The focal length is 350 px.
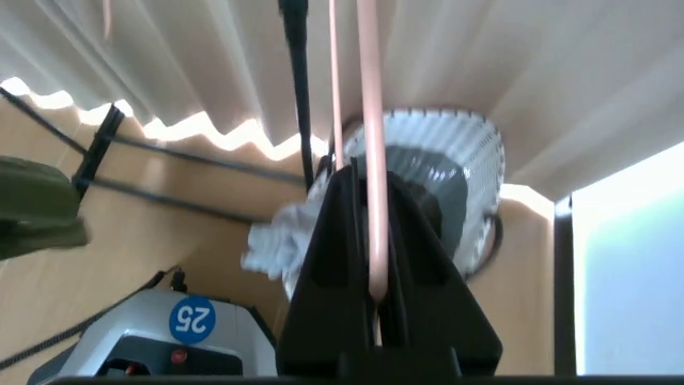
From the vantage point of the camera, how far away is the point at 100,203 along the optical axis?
1.057m

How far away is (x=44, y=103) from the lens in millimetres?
1120

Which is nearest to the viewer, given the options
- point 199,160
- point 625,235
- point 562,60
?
point 562,60

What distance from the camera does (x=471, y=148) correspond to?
796mm

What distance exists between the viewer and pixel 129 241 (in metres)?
1.033

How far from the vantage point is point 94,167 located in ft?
3.574

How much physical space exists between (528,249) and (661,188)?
0.396 m

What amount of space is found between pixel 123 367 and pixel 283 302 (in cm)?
41.5

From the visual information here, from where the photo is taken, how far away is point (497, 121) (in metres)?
0.875

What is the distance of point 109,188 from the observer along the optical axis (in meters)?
1.071

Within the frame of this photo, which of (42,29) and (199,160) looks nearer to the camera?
(42,29)

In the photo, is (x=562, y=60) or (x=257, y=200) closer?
(x=562, y=60)

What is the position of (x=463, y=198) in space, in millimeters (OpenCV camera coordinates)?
(294, 8, 846)

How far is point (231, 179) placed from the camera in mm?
1095

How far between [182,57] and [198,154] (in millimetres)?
379

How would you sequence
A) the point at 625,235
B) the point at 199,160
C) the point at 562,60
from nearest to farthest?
the point at 562,60, the point at 625,235, the point at 199,160

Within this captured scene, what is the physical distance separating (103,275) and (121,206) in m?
0.206

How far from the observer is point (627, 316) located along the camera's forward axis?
0.835m

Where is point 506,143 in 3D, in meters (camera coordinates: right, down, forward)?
(0.449, -0.141, 0.950)

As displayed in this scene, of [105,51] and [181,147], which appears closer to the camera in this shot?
[105,51]

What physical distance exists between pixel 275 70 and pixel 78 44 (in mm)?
452

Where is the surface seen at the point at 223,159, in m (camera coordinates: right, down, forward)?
(-0.376, -0.113, 1.106)

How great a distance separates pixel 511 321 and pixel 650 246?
16.86 inches
